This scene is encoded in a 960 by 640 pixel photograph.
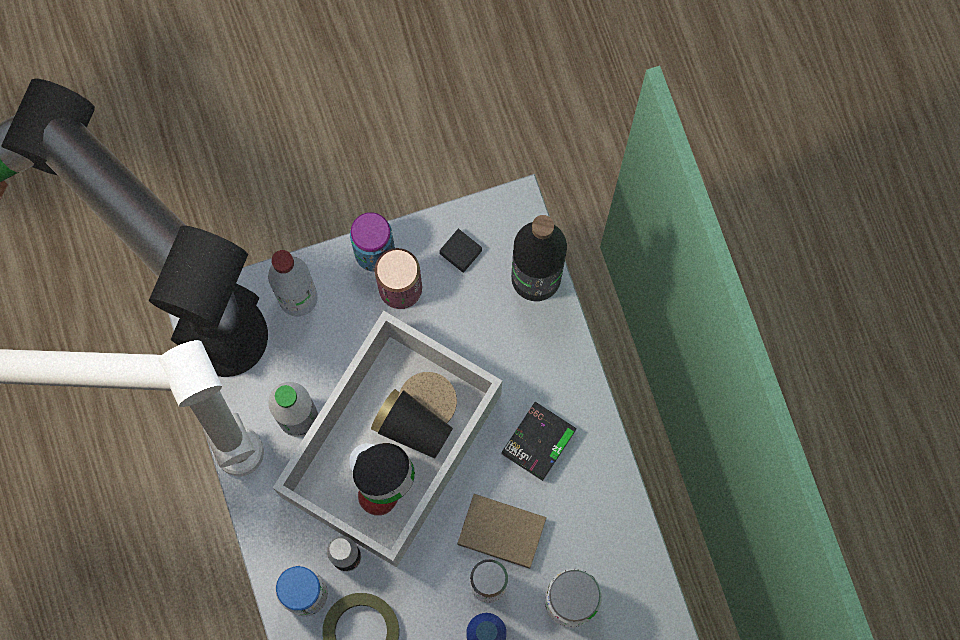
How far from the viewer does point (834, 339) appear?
348.6 centimetres

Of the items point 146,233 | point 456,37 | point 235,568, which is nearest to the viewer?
point 146,233

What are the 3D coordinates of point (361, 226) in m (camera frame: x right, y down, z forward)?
(-0.172, -0.136, 2.689)

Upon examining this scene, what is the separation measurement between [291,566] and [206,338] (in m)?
0.369

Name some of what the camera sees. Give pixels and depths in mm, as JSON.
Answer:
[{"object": "bottle", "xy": [292, 408], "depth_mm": 2599}, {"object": "block", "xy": [460, 250], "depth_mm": 2792}]

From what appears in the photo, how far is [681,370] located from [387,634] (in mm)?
715

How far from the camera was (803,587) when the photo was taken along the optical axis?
263.7 centimetres

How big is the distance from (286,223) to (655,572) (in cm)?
117.1

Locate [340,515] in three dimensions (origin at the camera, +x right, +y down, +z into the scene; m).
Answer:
(-0.206, 0.288, 2.727)

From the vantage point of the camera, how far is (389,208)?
3.538 meters

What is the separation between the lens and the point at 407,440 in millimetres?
2627

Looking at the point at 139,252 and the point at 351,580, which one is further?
the point at 351,580

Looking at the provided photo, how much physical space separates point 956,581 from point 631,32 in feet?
3.976

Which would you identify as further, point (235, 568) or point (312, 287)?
point (235, 568)

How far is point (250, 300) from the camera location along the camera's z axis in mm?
2644

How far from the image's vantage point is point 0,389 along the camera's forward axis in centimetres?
346.3

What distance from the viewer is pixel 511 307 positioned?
279.7 centimetres

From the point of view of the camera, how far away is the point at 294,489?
8.973 feet
